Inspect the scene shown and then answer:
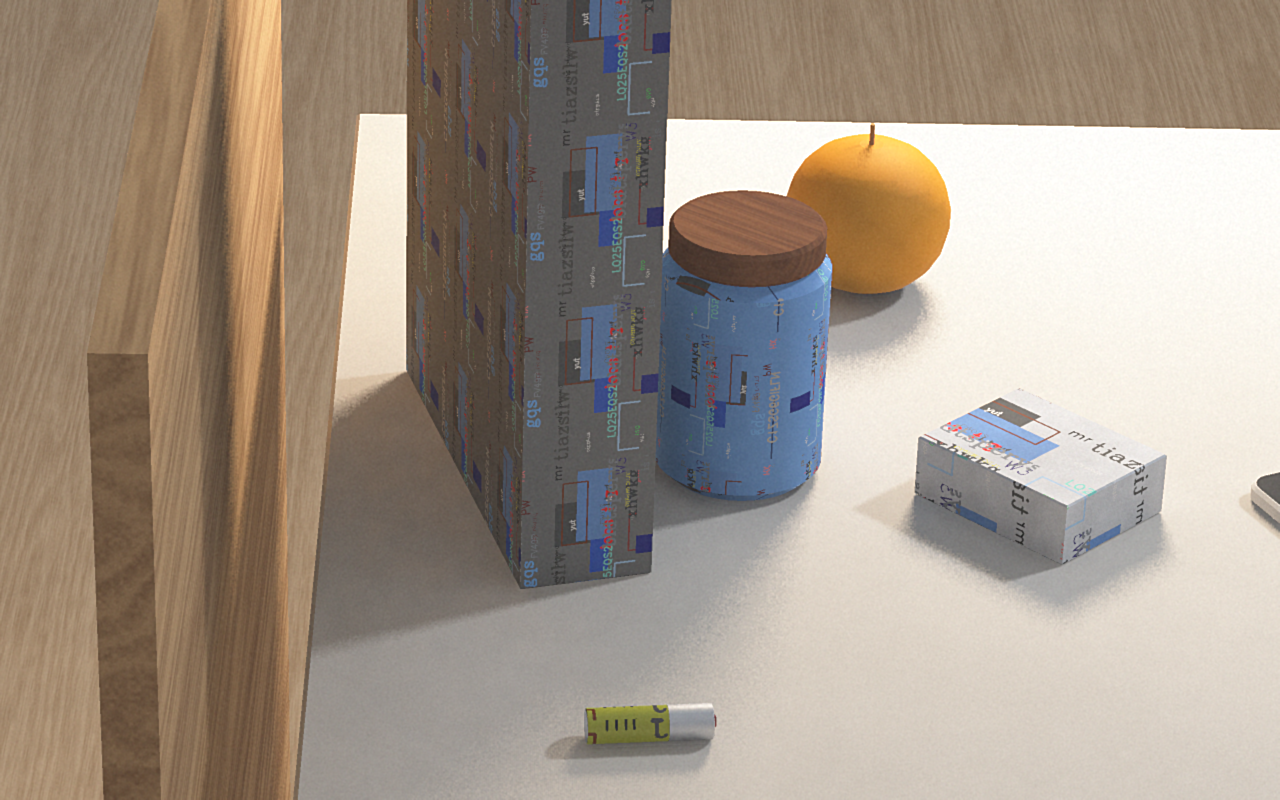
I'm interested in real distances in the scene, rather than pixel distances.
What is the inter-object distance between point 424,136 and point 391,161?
0.289 meters

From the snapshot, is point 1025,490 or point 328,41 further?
point 328,41

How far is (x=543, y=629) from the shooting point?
1.715 meters

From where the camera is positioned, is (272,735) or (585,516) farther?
(272,735)

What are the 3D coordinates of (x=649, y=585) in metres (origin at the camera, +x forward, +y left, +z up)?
(1.749, -0.004, -0.077)

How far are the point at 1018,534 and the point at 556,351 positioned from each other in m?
0.228

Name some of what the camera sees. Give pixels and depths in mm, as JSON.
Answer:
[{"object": "box", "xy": [1040, 475], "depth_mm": 1782}]

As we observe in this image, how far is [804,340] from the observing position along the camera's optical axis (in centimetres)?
178.1

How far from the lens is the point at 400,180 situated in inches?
82.21

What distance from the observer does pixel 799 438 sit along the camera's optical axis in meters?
1.804

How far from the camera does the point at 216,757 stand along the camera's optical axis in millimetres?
1743

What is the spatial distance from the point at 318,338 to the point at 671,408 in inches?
77.57

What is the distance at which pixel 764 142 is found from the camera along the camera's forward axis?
7.023ft

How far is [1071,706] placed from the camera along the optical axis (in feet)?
5.496

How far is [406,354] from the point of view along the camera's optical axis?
1.905 m

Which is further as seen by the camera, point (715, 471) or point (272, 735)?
point (272, 735)

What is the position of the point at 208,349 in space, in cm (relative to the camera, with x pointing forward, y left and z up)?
(165.8, 17.0, 2.0)

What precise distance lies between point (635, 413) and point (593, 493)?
0.039 meters
